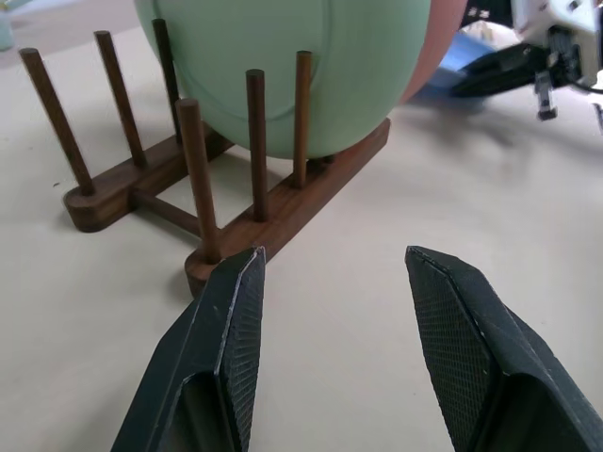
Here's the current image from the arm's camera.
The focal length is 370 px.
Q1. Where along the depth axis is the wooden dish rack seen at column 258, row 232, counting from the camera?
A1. 195 mm

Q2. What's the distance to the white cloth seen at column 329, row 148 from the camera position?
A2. Not found

